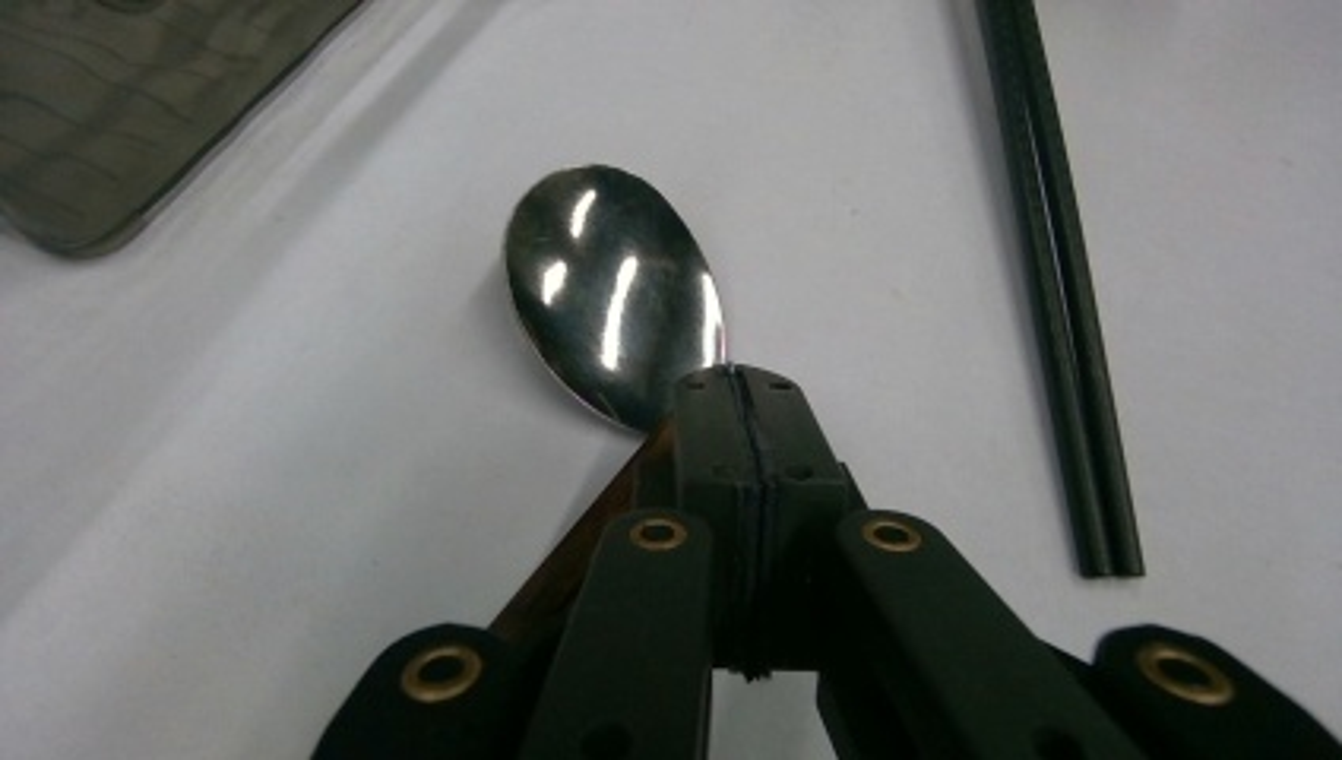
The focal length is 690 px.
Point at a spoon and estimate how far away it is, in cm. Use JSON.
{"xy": [612, 289], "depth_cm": 11.9}
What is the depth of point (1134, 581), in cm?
11.5
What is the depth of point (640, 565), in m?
0.07
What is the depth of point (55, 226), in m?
0.13
